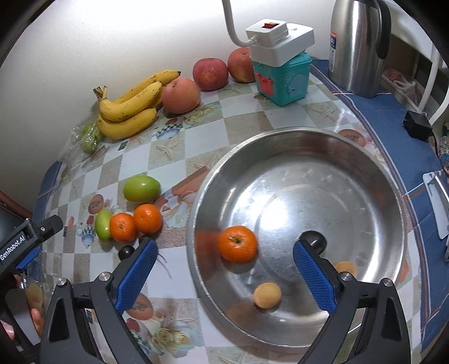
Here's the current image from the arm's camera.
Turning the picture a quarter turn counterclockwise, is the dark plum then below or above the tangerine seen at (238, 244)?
above

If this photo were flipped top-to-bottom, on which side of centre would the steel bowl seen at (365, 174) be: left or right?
right

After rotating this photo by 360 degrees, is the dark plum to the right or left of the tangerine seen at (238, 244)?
right

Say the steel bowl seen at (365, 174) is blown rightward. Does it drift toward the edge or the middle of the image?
the edge

